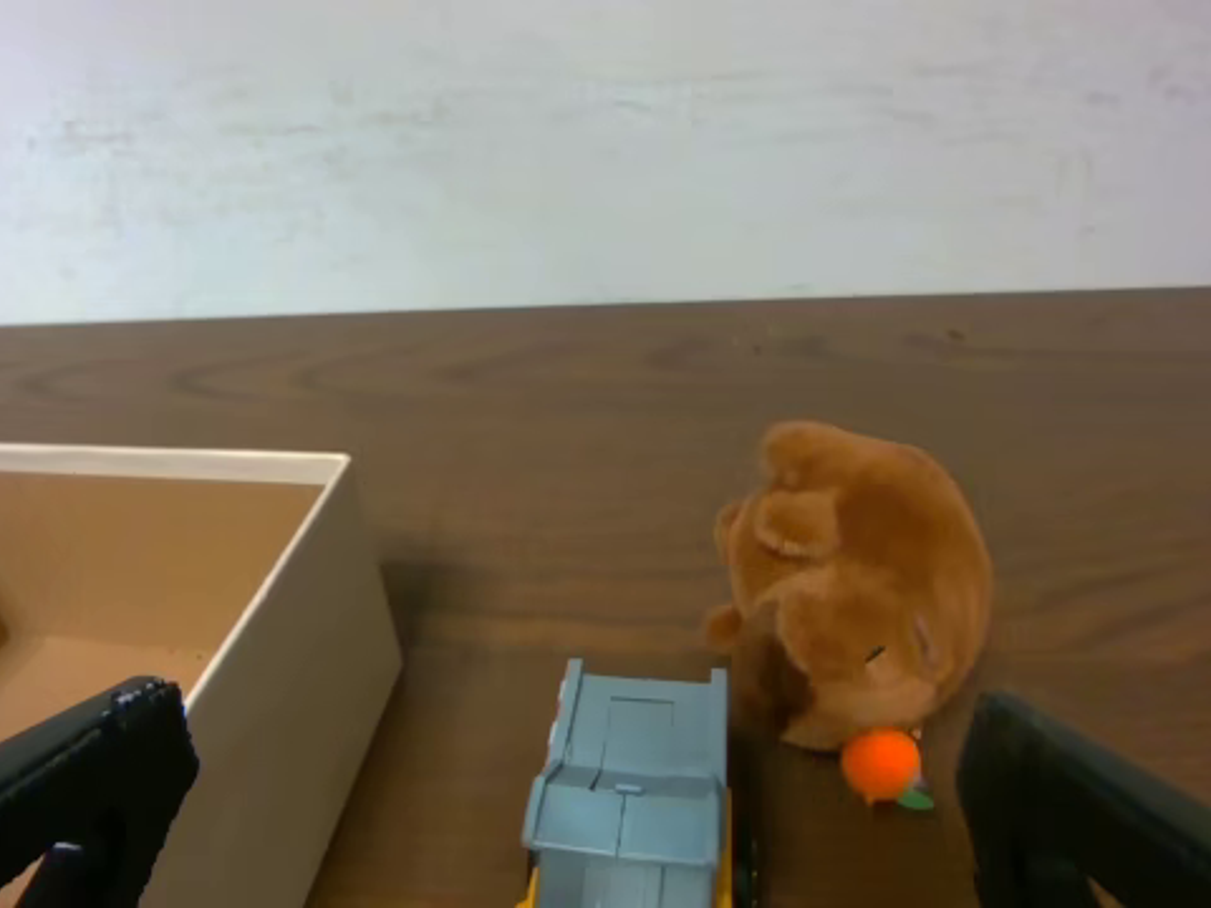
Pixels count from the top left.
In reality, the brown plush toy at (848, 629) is 82 millimeters wide.
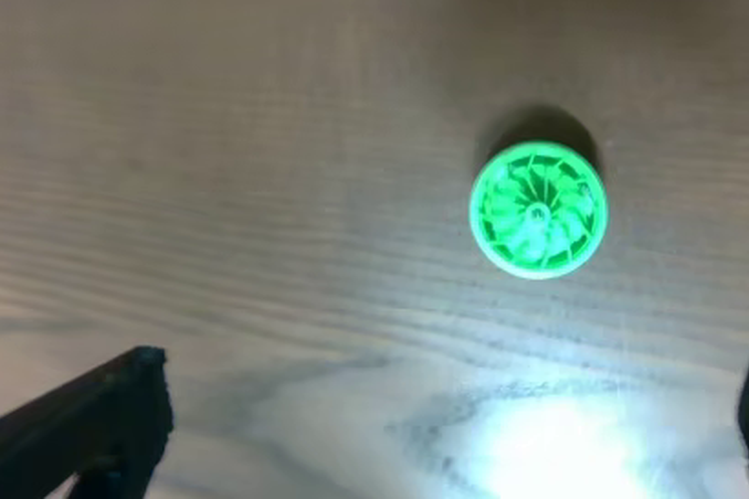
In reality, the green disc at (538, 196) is 52 millimeters wide.
